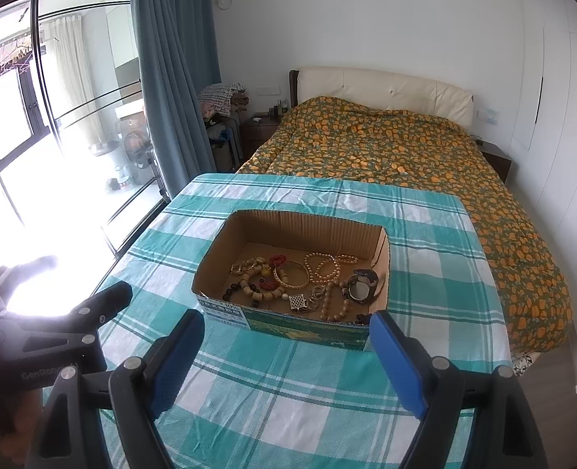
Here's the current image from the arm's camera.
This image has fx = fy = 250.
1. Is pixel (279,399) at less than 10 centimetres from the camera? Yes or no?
No
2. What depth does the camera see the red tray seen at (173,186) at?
Not in the image
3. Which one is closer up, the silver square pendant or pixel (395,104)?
The silver square pendant
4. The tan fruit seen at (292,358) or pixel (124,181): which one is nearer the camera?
No tan fruit in this image
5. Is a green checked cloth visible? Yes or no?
Yes
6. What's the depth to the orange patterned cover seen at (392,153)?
149.4 centimetres
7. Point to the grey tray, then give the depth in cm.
Grey tray not visible
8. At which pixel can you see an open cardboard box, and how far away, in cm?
(378,248), 44.1 centimetres
